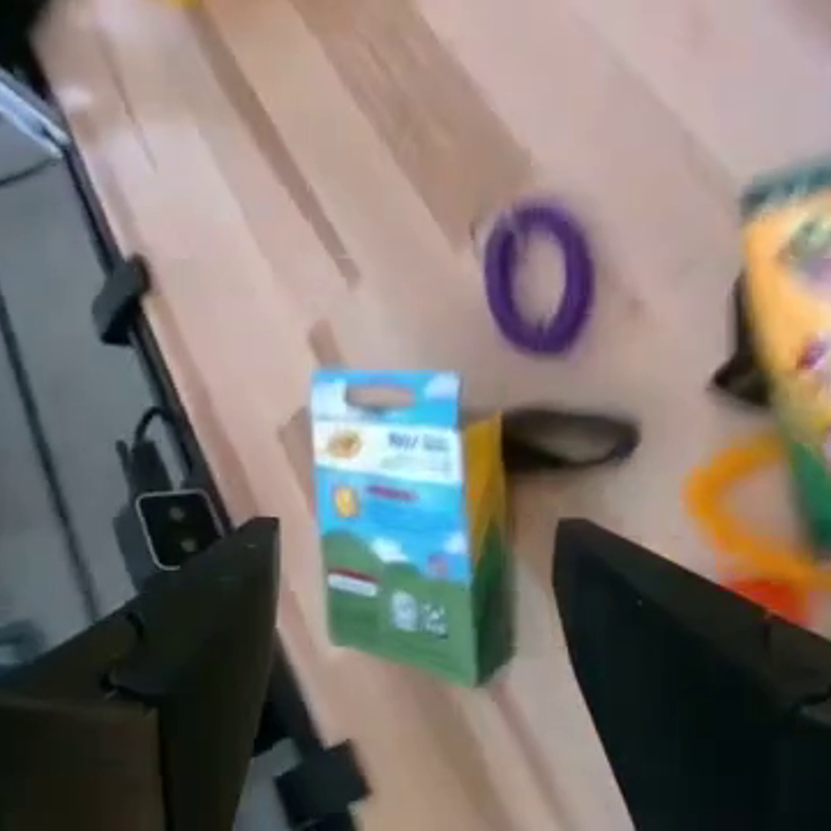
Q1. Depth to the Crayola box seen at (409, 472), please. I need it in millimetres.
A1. 266 millimetres.

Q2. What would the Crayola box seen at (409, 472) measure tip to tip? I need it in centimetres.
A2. 11.0 centimetres.

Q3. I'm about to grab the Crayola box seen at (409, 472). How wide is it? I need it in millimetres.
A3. 71 millimetres.

